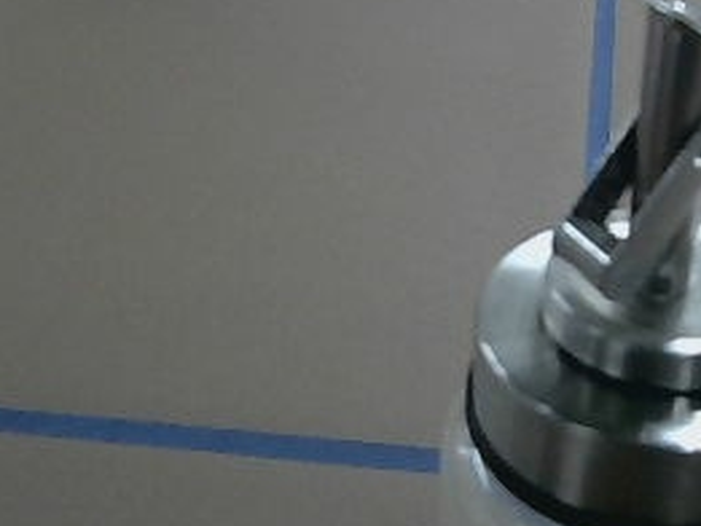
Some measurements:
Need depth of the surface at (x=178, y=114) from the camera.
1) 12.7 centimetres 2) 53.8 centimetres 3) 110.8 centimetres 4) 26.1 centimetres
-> 2)
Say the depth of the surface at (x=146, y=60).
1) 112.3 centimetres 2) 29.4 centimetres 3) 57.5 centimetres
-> 3)
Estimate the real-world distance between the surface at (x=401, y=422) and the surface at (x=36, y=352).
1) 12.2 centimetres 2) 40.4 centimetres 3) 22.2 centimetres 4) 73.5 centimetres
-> 1)
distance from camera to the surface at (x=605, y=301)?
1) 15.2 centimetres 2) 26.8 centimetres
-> 1)
